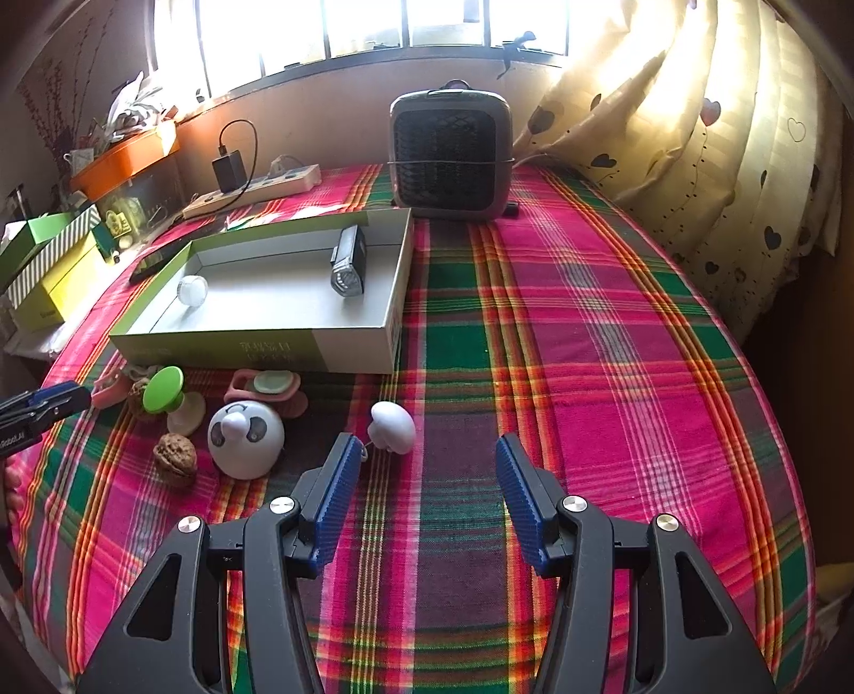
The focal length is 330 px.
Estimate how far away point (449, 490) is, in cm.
13.7
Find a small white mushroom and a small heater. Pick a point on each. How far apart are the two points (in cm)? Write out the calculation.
Small white mushroom: at (393, 425), depth ~ 13.6 cm
Small heater: at (451, 155), depth ~ 25.2 cm
Gap in the image plane ~ 21.2 cm
Depth gap = 25.2 - 13.6 = 11.6 cm
Distance = sqrt(gap in the image plane**2 + depth gap**2) = sqrt(21.2**2 + 11.6**2) = 24.2 cm
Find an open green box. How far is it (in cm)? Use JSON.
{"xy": [256, 352], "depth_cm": 17.3}
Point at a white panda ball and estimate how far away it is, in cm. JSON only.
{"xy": [246, 437], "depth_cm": 13.7}
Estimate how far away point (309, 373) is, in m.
0.186
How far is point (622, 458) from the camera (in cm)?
13.8
